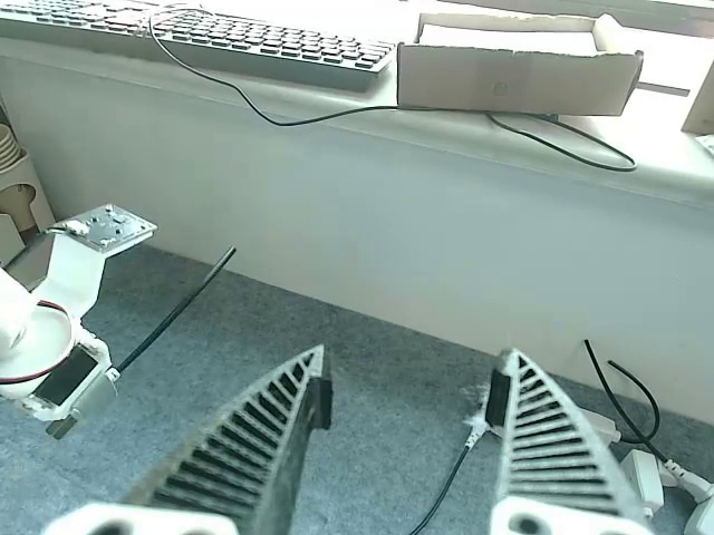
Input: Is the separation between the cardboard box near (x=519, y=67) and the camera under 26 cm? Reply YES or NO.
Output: NO
